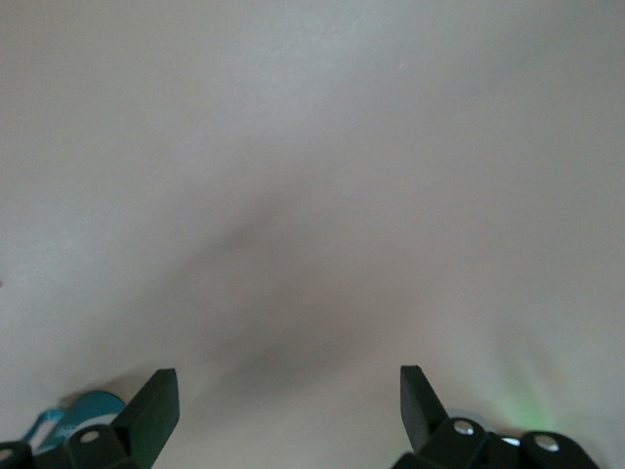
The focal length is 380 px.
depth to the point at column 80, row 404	49.3cm
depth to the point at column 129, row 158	41.6cm
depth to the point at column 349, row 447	57.2cm
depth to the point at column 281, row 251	46.6cm
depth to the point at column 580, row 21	41.5cm
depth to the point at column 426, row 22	40.1cm
